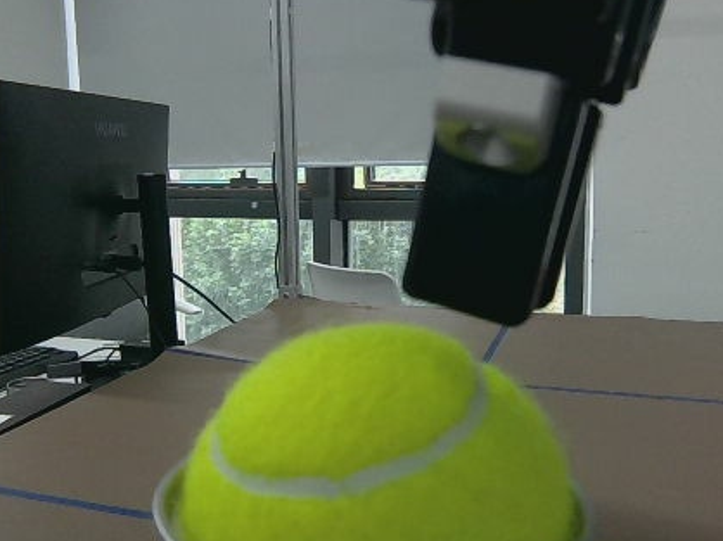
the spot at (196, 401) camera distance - 858 mm
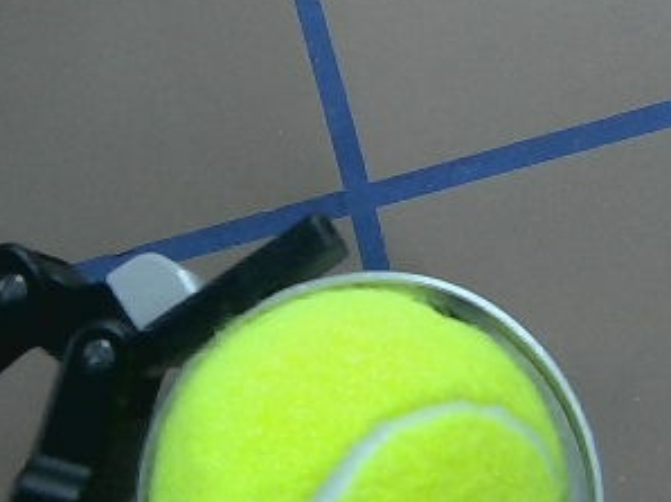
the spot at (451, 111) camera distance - 393 mm
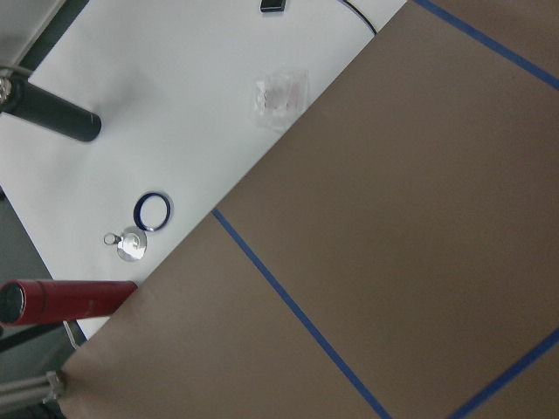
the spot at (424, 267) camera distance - 429 mm
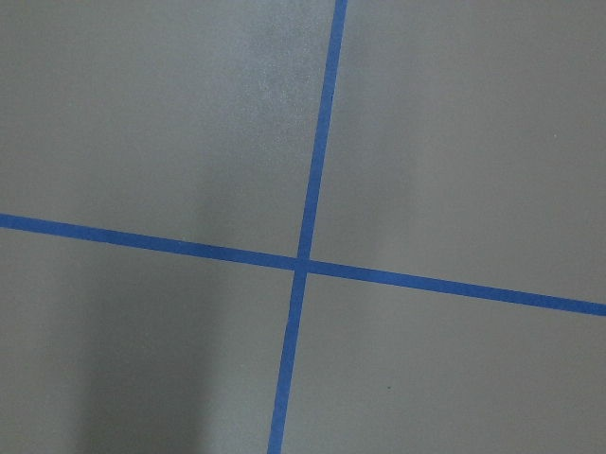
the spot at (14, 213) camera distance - 327 mm
